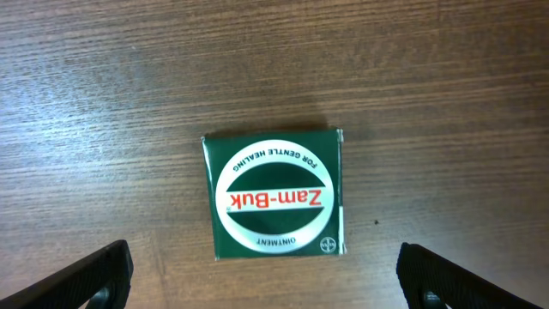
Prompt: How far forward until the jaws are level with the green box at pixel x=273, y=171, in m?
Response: 0.042 metres from the fingertips.

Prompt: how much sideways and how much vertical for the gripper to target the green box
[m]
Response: Go 0.000 metres to the right and 0.010 metres up.

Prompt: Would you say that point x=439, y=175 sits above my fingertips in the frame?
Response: Yes.

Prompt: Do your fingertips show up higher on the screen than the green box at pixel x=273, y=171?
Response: No.

